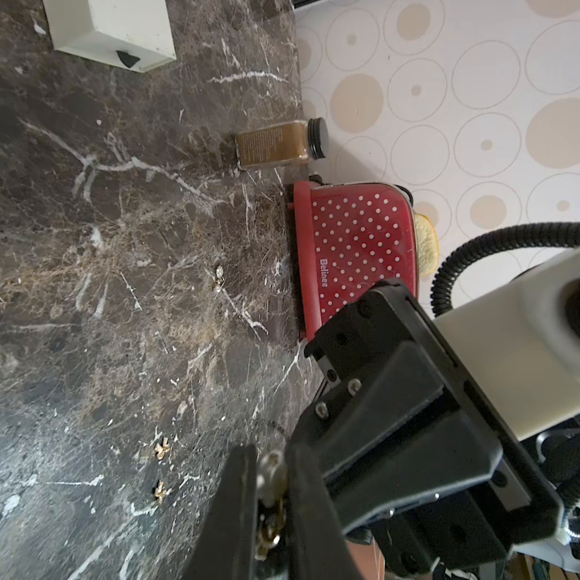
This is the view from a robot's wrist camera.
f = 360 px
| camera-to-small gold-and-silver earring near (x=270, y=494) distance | 89 mm. |
